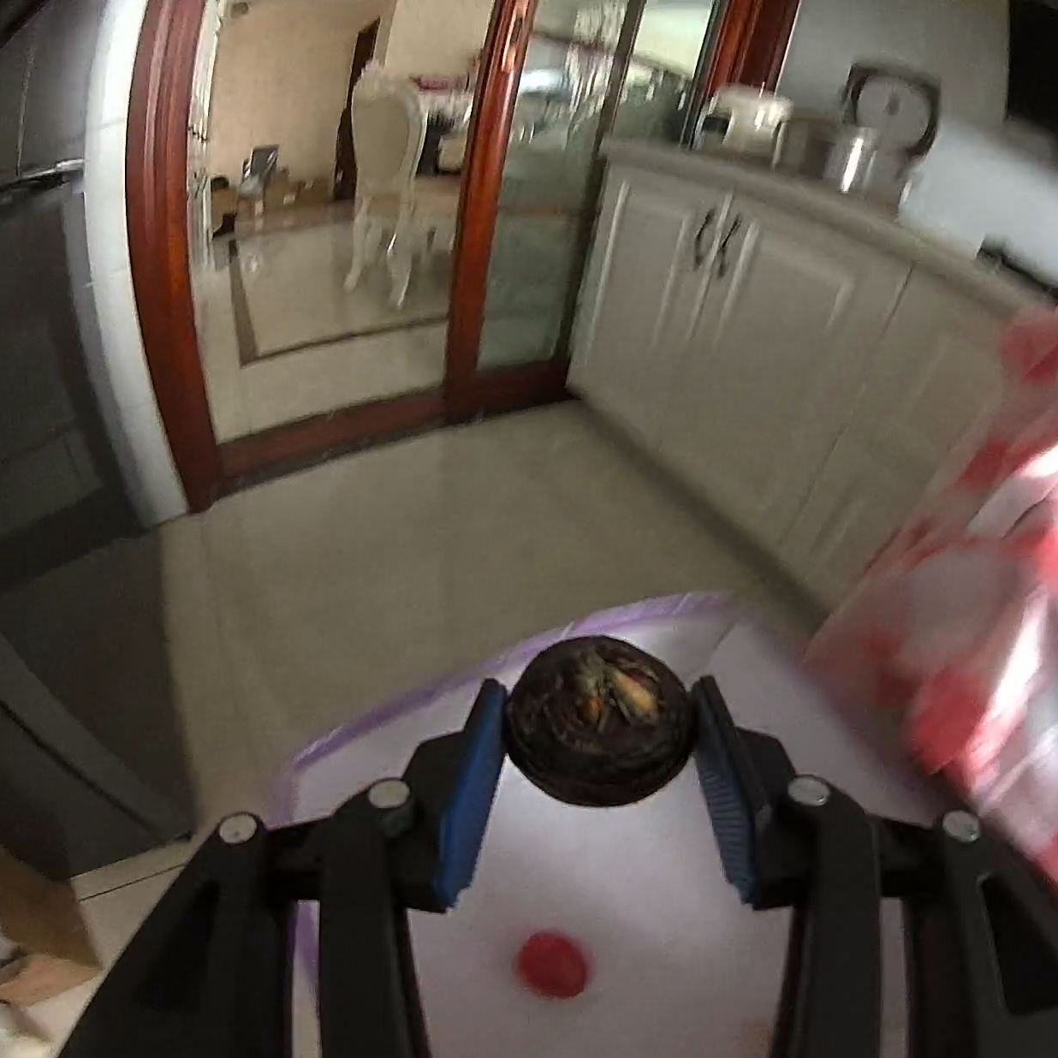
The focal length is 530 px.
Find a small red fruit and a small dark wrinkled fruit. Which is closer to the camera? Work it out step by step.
Small red fruit: at (550, 965), depth ≈ 19.5 cm
Small dark wrinkled fruit: at (600, 734), depth ≈ 9.9 cm
Compare the depths: 9.9 < 19.5
Closer: small dark wrinkled fruit
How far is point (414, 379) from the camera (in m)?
1.406
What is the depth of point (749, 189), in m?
0.737
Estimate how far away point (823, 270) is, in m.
0.712
